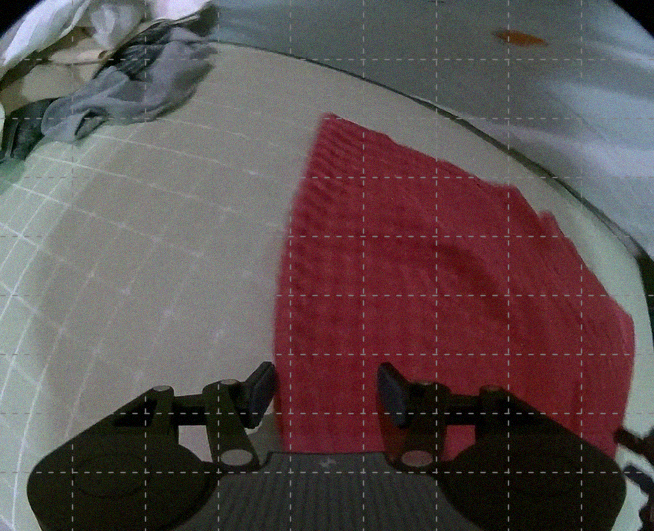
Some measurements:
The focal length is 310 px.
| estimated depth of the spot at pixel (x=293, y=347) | 19 centimetres |
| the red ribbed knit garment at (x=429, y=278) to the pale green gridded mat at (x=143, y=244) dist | 23 centimetres |
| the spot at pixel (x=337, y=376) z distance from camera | 19 centimetres |
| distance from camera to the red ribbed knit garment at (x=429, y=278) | 24 centimetres |
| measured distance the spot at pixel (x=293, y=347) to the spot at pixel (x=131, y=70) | 39 centimetres |
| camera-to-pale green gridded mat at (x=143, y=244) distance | 20 centimetres |
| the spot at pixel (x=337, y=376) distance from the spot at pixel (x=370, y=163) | 21 centimetres |
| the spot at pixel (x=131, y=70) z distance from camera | 24 centimetres |
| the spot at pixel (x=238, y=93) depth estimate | 31 centimetres |
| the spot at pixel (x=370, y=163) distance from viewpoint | 28 centimetres |
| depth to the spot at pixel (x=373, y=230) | 24 centimetres |
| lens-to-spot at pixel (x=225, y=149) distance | 26 centimetres |
